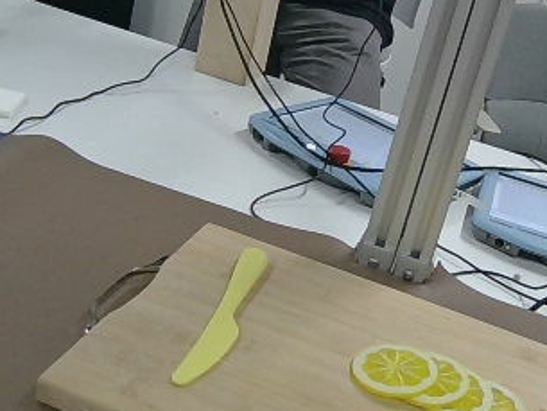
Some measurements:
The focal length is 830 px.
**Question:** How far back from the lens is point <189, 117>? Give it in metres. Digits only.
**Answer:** 1.222

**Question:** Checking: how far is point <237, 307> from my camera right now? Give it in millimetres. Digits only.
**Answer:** 614

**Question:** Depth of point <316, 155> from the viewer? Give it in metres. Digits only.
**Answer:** 1.118

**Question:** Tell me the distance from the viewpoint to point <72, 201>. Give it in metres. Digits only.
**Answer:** 0.744

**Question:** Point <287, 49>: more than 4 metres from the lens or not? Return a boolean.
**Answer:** False

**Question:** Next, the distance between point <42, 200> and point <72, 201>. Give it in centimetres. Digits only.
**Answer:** 2.5

